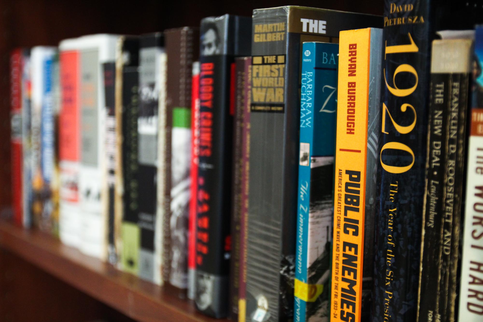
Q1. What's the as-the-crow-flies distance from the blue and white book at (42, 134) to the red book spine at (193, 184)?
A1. 29.2 cm

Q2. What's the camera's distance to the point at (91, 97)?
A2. 75.3 cm

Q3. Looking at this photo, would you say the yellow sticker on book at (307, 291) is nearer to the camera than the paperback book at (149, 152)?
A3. yep

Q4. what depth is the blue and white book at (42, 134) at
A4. 84.5 cm

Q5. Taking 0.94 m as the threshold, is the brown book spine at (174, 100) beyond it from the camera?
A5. nope

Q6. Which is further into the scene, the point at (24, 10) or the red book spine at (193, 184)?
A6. the point at (24, 10)

